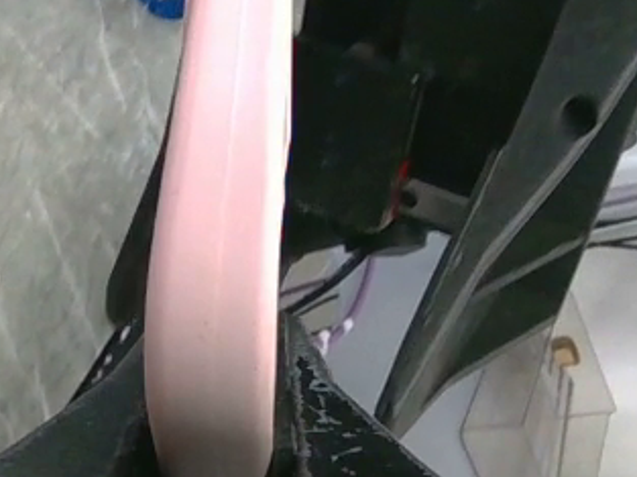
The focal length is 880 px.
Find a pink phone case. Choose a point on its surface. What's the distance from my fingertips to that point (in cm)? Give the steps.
Where the fingertips would meet: pixel (238, 327), depth ≈ 14.9 cm
Pink phone case: pixel (224, 157), depth ≈ 8.4 cm
Ahead = object depth − fingertip depth = 8.4 − 14.9 = -6.5 cm
Right of the fingertips ≈ 0.1 cm
Down from the fingertips ≈ -2.4 cm
Straight-line distance = √(ahead² + right² + down²) = √((-6.5)² + 0.1² + (-2.4)²) = 6.9 cm
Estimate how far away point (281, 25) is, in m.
0.10
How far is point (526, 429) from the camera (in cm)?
88.2
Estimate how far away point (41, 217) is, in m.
0.46
